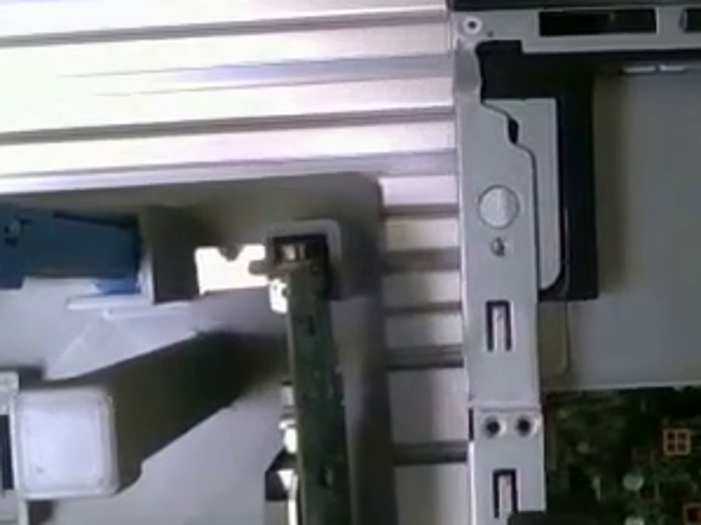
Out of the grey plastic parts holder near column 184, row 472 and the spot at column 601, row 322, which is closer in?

The spot at column 601, row 322.

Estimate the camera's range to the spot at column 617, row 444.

354 mm.

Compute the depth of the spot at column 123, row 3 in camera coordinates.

394 mm.

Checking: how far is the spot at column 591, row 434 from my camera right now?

356 mm.

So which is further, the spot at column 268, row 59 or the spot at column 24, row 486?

The spot at column 268, row 59.

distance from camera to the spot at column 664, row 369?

215 mm.

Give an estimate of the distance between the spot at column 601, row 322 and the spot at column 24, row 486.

153 mm.

